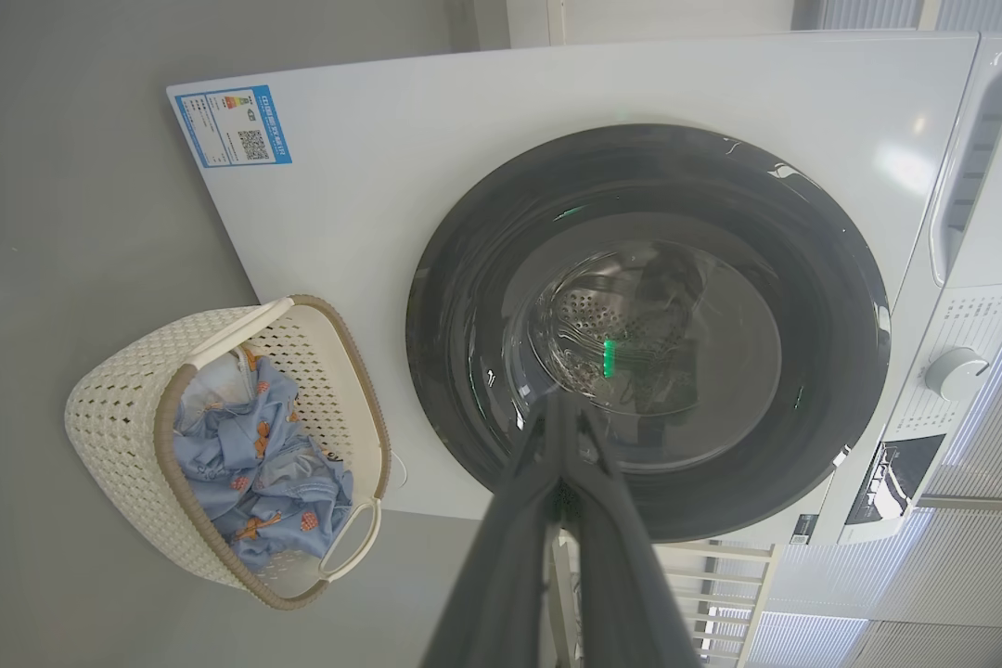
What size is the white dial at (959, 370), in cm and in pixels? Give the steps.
True size: about 5.0 cm
Opposite edges: (939, 394), (975, 353)
Apparent size = sqrt((975 - 939)^2 + (394 - 353)^2) = 55 px
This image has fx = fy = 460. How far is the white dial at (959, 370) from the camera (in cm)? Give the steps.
Depth = focal length * true size / apparent size = 460 * 5.0 / 55 = 41.8 cm
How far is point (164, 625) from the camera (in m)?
0.431
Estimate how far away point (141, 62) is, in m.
0.406
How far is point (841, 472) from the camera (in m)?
0.523
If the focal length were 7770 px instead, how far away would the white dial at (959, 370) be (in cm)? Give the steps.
Depth = focal length * true size / apparent size = 7770 * 5.0 / 55 = 706.4 cm
